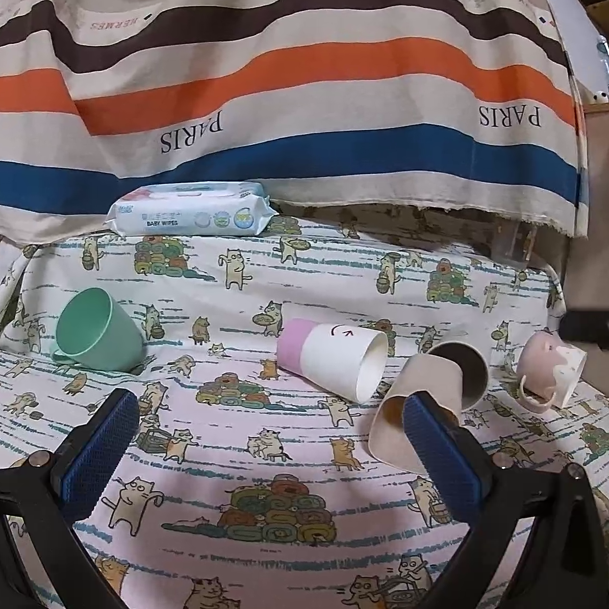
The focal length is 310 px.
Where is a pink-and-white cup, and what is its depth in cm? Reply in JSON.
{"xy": [342, 359], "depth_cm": 29.0}
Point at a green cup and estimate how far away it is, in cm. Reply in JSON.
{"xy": [112, 346], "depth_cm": 31.8}
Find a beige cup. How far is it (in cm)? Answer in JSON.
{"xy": [438, 375], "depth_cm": 23.7}
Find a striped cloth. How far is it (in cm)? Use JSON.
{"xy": [416, 83], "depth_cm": 30.3}
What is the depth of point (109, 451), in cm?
8.0
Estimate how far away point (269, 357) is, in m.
0.39
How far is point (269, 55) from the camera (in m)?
0.34
